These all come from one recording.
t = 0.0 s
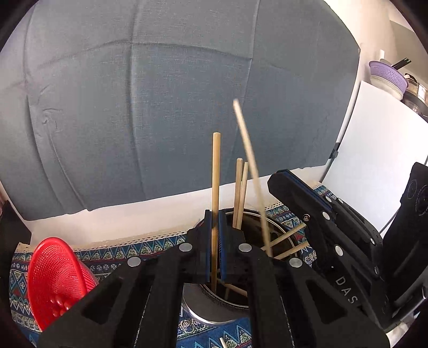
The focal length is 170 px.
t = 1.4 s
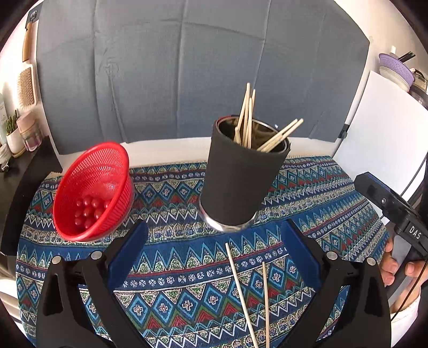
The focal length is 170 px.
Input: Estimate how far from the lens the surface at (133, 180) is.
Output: 32 cm from the camera.
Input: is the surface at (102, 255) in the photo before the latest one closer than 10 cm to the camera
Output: No.
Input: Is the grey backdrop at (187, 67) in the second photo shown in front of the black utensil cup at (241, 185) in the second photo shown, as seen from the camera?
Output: No.
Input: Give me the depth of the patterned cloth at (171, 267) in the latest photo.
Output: 21 cm or so.
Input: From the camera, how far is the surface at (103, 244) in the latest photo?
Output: About 21 cm.
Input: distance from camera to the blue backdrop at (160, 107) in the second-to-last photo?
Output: 24 cm or so.
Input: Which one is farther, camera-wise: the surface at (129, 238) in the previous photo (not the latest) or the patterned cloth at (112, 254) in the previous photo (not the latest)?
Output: The farther one is the surface at (129, 238) in the previous photo (not the latest).
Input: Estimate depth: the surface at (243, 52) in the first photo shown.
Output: That's 23 cm.
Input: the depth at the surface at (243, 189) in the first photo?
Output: That's 15 cm.
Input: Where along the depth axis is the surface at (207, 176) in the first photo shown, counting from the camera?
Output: Approximately 38 cm.
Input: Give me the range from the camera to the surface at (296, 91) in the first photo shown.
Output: Somewhere near 33 cm.
